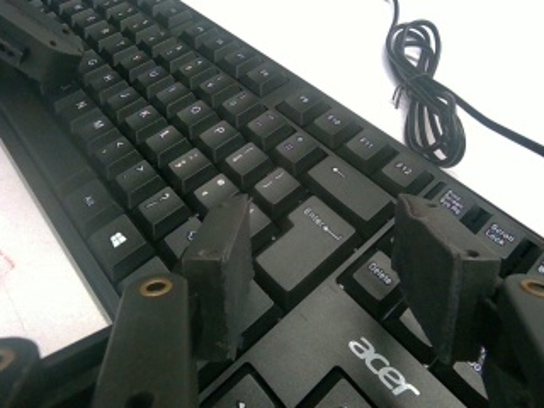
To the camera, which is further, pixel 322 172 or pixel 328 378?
pixel 322 172

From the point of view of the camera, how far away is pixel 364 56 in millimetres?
226

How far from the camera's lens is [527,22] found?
0.24 meters

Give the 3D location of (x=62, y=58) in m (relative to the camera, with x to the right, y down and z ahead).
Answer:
(-0.100, -0.070, 0.181)

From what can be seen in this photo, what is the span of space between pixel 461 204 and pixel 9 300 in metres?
0.17

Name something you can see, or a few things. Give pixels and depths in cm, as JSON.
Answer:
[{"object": "keyboard", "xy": [186, 109], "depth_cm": 17.1}, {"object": "loose coil", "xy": [427, 94], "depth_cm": 18.1}]

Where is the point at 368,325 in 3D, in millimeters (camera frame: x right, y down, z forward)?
(30, 38, 114)

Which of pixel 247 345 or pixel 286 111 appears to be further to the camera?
pixel 286 111

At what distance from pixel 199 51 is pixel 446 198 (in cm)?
15.1

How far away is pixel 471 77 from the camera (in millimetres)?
211

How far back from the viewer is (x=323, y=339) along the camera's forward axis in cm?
11.3

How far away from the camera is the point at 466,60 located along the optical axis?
8.68 inches

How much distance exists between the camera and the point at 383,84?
0.21m

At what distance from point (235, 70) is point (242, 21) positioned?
0.09 m

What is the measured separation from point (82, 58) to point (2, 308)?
0.13 metres

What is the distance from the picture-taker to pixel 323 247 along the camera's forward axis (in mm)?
126

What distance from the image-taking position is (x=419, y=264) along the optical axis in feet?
0.27

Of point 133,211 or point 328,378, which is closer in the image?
point 328,378
